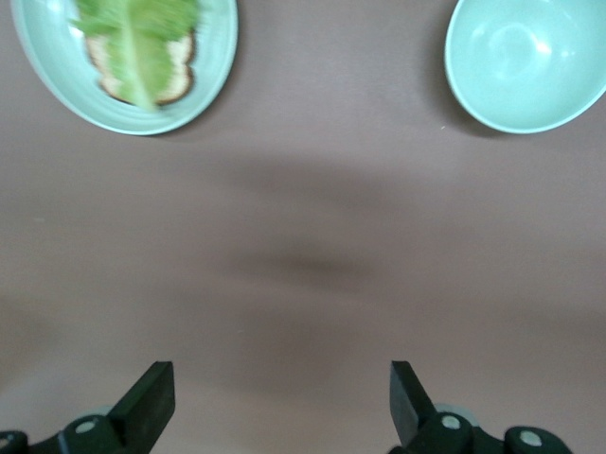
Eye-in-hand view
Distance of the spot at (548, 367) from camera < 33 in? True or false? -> True.
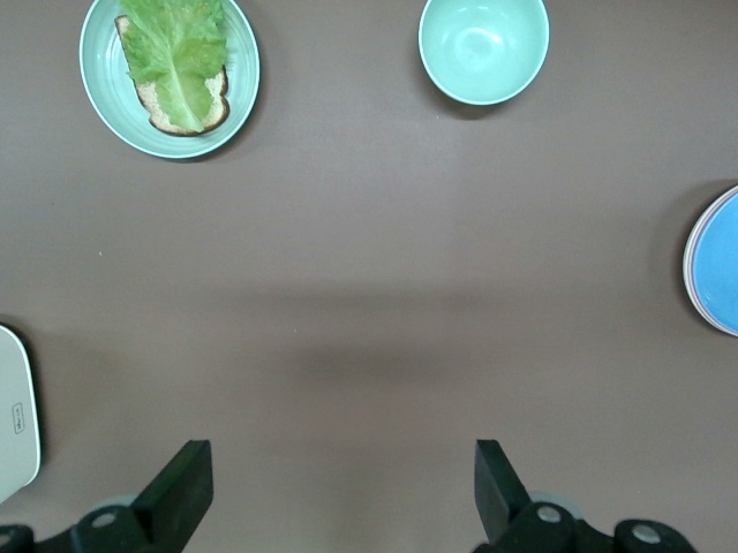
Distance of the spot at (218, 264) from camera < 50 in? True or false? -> True.
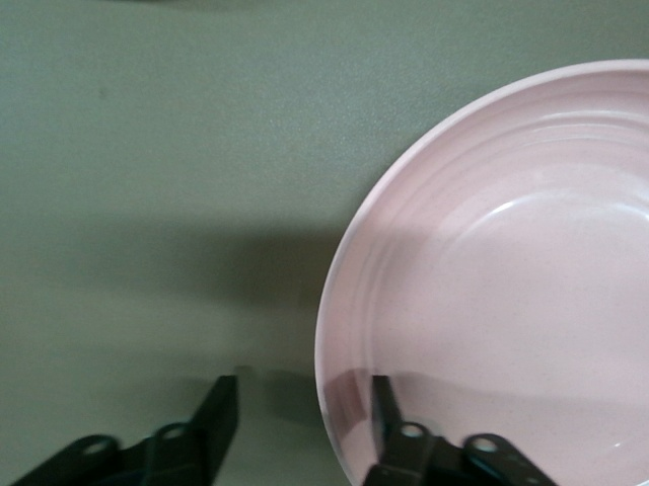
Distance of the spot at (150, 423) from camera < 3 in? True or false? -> False.
